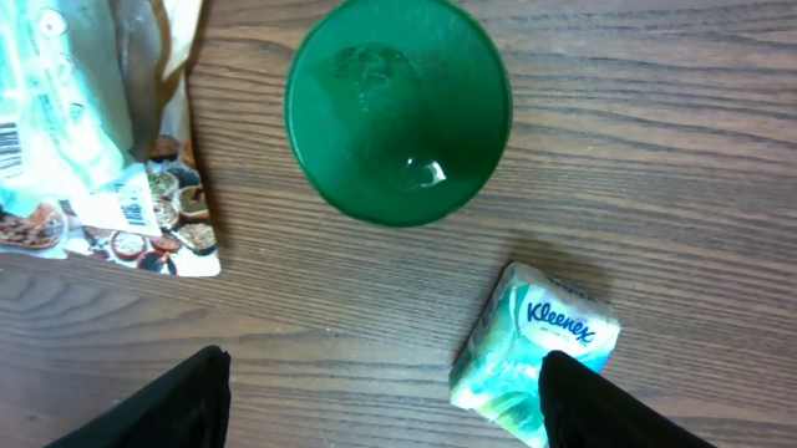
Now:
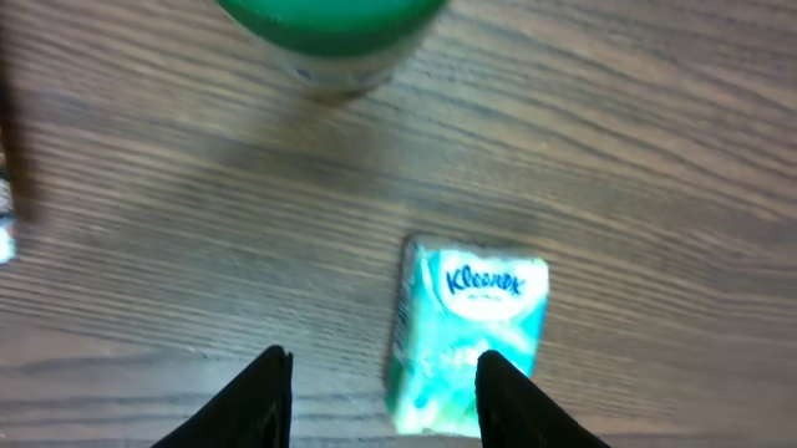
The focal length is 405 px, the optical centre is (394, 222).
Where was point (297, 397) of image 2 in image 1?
[403, 365]
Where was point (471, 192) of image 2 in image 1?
[525, 197]
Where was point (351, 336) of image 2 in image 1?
[439, 320]
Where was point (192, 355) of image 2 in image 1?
[328, 333]
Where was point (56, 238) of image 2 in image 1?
[241, 257]
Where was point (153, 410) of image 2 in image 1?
[310, 370]
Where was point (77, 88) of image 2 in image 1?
[239, 161]
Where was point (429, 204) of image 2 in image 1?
[488, 212]
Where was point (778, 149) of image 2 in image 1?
out of view
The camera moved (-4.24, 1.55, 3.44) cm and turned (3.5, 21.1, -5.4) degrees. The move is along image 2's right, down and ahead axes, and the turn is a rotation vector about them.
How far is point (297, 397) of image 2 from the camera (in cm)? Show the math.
In image 1: (403, 365)
Lens distortion: small
Corrected for the turn = (403, 365) rotated by (-3.5, -21.1, 5.4) degrees = (230, 398)
Disparity in x = 230 - 297 = -67 px
Pixels from centre = 230 - 394 = -164 px
Depth = (focal length × move right - pixels from centre × move ahead) / disparity = (405 × (-4.24) - (-164) × 3.44) / (-67) = (-1717.2 - (-564.16)) / (-67) = -1153.04 / (-67) = 17.2 cm
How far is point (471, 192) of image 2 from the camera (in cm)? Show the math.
In image 1: (525, 197)
Lens distortion: small
Corrected for the turn = (525, 197) rotated by (-3.5, -21.1, 5.4) degrees = (372, 228)
Disparity in x = 372 - 471 = -99 px
Pixels from centre = 372 - 394 = -22 px
Depth = (focal length × move right - pixels from centre × move ahead) / disparity = (405 × (-4.24) - (-22) × 3.44) / (-99) = (-1717.2 - (-75.68)) / (-99) = -1641.52 / (-99) = 16.6 cm
